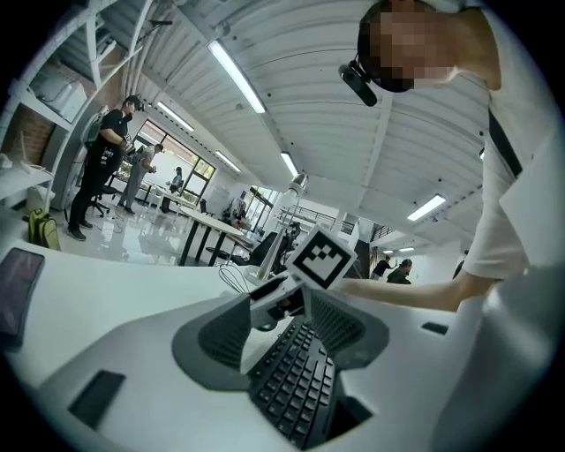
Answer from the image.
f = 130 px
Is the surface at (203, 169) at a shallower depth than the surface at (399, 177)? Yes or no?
No.
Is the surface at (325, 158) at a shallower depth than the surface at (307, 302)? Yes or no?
No.
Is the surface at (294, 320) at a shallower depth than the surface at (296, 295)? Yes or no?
No.
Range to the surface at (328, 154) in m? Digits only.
2.49
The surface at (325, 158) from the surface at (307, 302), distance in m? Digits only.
3.08
